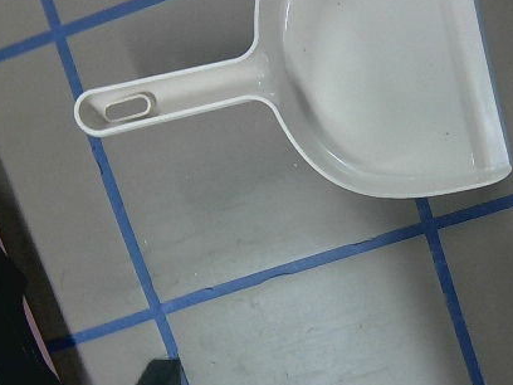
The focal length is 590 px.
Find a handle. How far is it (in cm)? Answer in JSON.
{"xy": [120, 108], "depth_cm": 38.2}
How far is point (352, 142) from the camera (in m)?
0.459
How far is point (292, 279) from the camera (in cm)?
48.2
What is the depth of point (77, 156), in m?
0.481
